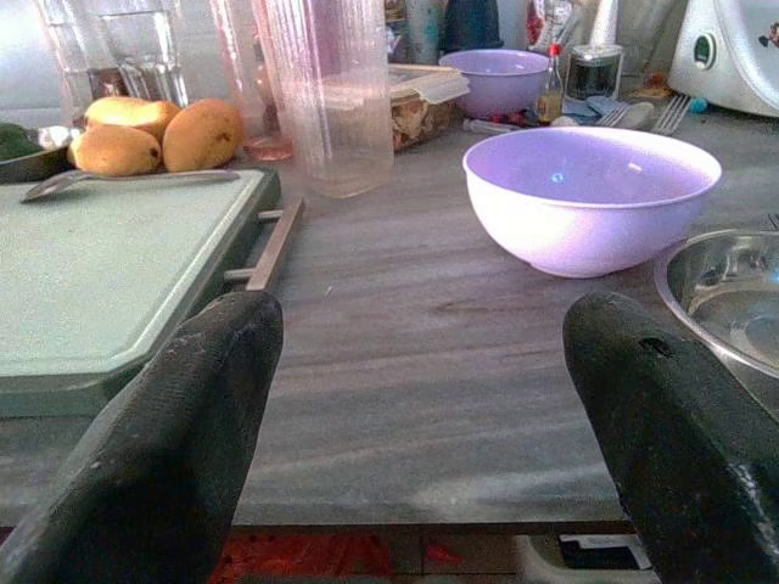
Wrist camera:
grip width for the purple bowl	11.4 centimetres.
